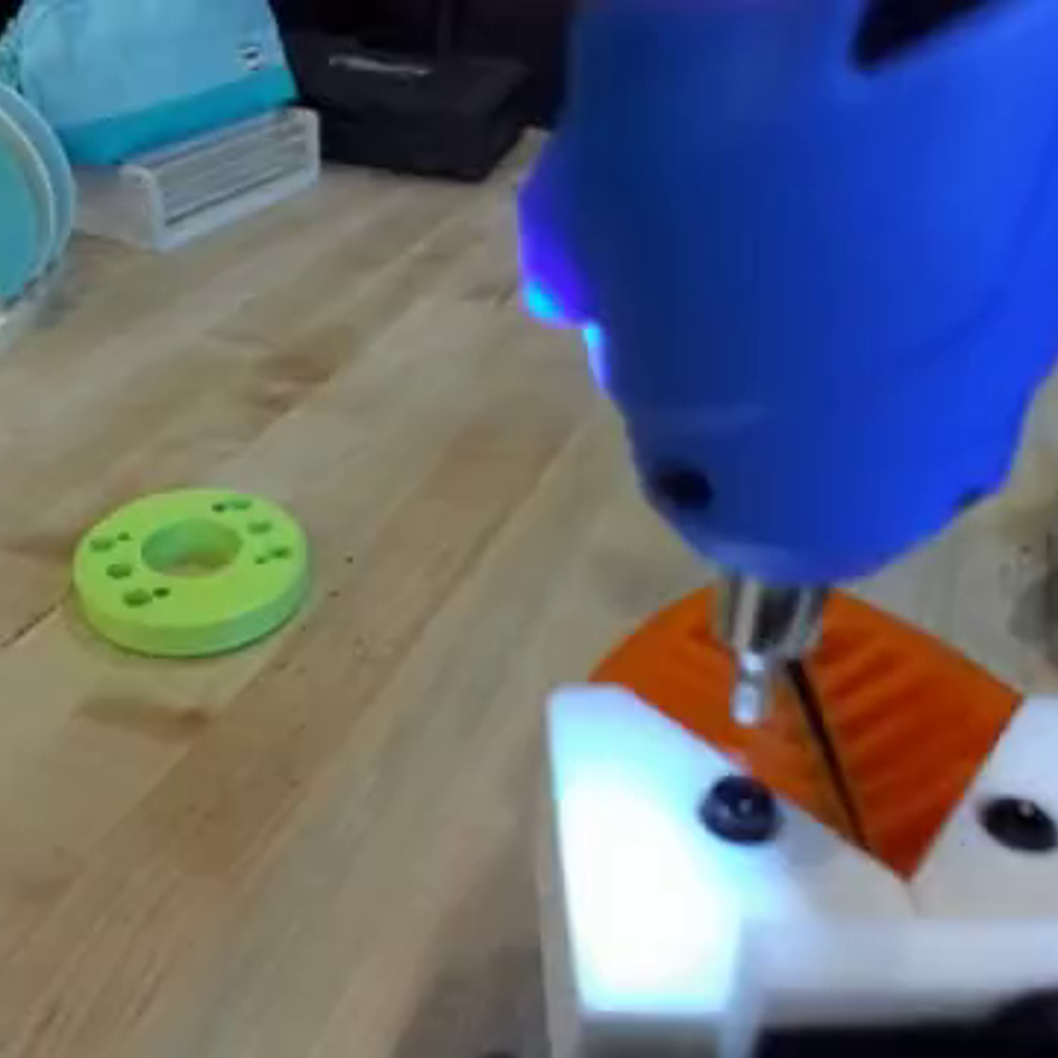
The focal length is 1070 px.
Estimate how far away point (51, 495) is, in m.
0.483
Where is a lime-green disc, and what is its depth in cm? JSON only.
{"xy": [195, 556], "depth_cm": 44.3}
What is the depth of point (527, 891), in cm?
33.2
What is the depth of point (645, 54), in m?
0.074
